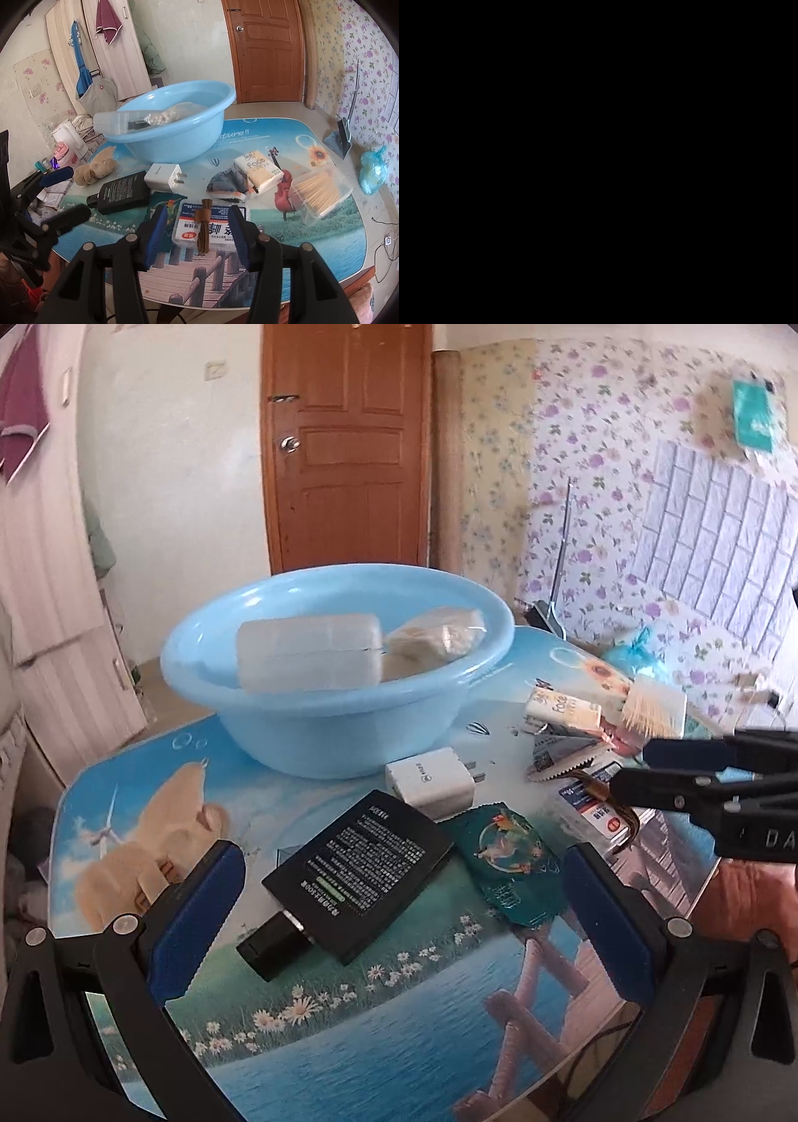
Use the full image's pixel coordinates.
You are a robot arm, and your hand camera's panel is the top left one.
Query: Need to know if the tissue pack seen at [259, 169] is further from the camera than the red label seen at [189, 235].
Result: yes
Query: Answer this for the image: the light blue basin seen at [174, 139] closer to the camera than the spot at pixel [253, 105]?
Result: yes
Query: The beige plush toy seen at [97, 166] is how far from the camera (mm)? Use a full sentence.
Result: In this image, the depth of the beige plush toy seen at [97, 166] is roughly 250 mm.
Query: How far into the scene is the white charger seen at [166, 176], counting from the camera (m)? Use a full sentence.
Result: The range from the camera to the white charger seen at [166, 176] is 0.205 m.
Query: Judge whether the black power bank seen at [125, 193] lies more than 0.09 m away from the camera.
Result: yes
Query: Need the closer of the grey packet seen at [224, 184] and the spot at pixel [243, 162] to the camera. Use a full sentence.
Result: Of the grey packet seen at [224, 184] and the spot at pixel [243, 162], the lower depth value goes to the grey packet seen at [224, 184].
